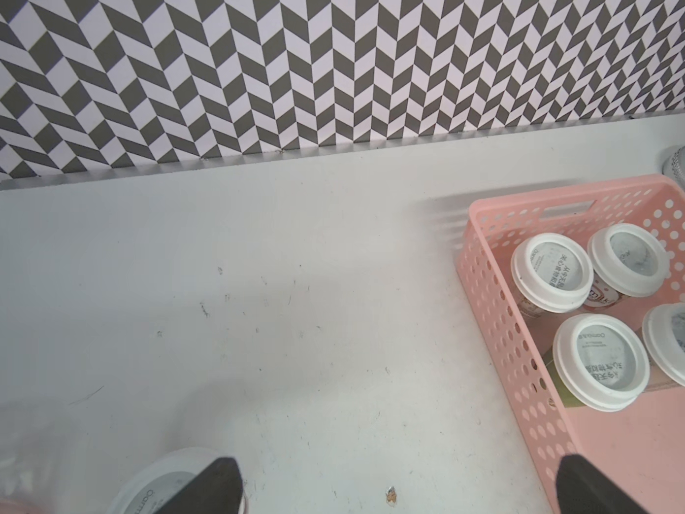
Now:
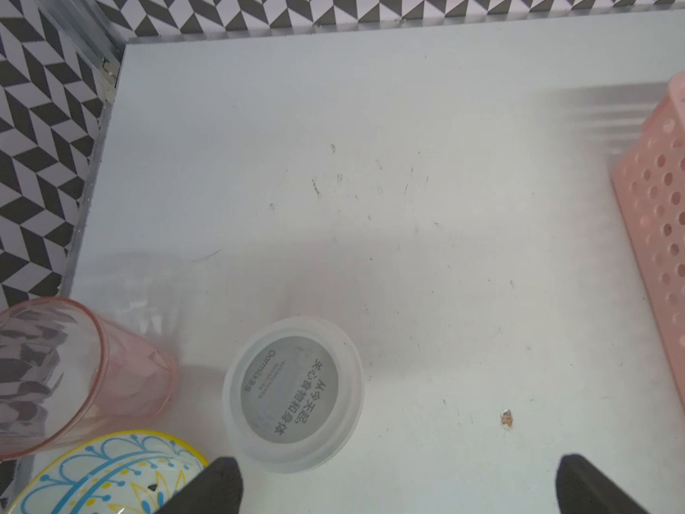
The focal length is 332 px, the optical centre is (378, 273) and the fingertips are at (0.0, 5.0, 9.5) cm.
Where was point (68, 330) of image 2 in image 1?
out of view
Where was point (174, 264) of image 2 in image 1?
[48, 411]
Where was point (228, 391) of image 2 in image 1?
out of view
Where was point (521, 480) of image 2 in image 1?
out of view
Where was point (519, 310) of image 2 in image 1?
[394, 392]
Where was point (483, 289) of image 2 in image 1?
[362, 379]
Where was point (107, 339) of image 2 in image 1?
out of view
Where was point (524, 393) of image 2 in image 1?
[404, 467]
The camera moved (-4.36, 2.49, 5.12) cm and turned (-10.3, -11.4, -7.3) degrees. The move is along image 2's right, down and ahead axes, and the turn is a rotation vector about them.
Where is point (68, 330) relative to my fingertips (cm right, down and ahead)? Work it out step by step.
Same point in image 1: out of view, so can't triangulate
Estimated depth ~ 19.7 cm
Right of the camera ~ -18.6 cm
Down from the camera ~ 3.2 cm
Offset = (right, down, depth) - fingertips = (-18.6, 3.2, 19.7) - (0.0, 5.0, 9.5) = (-18.6, -1.8, 10.2) cm
Between the fingers? no
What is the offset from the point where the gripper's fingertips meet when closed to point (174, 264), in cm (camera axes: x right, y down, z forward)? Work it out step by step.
Same point in image 1: (48, 411)
Lens distortion: small, but non-square pixels can throw off triangulation
Estimated depth ~ 27.3 cm
Right of the camera ~ -17.0 cm
Down from the camera ~ -0.6 cm
Offset = (right, down, depth) - fingertips = (-17.0, -0.6, 27.3) - (0.0, 5.0, 9.5) = (-17.0, -5.6, 17.8) cm
Between the fingers? no
